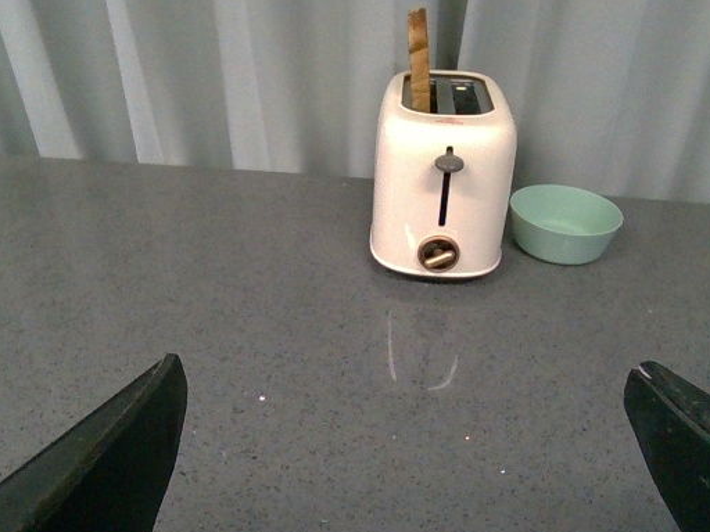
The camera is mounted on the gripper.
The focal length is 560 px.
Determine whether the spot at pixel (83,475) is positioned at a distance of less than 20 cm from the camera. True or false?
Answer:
True.
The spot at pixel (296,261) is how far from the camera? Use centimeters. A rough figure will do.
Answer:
About 60 cm.
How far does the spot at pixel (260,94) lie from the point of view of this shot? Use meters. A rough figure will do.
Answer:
About 0.73 m.
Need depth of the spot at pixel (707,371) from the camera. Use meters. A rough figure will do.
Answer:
About 0.46 m.
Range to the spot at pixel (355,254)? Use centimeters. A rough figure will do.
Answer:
About 61 cm.
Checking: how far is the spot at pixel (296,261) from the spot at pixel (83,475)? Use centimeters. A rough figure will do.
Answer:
About 53 cm.
